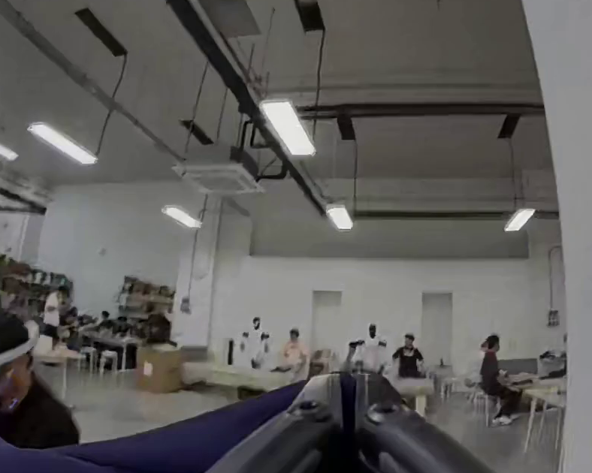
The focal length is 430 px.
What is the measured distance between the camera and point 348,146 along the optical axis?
8.98 metres

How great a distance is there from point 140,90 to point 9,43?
8.676 feet

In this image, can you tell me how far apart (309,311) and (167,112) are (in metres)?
5.00

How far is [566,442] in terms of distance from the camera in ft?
2.82

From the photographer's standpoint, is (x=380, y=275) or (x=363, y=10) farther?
(x=380, y=275)

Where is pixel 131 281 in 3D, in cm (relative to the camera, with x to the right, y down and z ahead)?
(-408.0, 116.8, 1019.2)

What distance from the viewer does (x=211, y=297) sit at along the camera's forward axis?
30.953 ft

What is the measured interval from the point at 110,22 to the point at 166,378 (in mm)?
5896

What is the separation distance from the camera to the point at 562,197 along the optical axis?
3.248 feet

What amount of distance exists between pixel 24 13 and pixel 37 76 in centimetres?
180.8

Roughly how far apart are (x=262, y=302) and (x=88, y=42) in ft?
20.00

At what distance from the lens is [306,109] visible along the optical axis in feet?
14.73

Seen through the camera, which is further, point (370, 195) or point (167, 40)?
point (370, 195)

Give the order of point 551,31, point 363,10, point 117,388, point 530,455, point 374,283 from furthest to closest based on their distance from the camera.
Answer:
point 374,283 > point 117,388 > point 363,10 > point 530,455 > point 551,31

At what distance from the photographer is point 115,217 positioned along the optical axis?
34.991 feet

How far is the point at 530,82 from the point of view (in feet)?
18.92

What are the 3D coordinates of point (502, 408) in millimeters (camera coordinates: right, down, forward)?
(2982, 2648, 5564)

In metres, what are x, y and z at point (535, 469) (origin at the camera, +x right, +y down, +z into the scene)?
(2.206, 2.333, 3.321)

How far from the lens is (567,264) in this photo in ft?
3.13

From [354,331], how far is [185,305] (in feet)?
12.54

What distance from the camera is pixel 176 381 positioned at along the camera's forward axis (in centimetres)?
760.8

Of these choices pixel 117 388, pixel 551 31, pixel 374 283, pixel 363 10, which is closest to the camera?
pixel 551 31
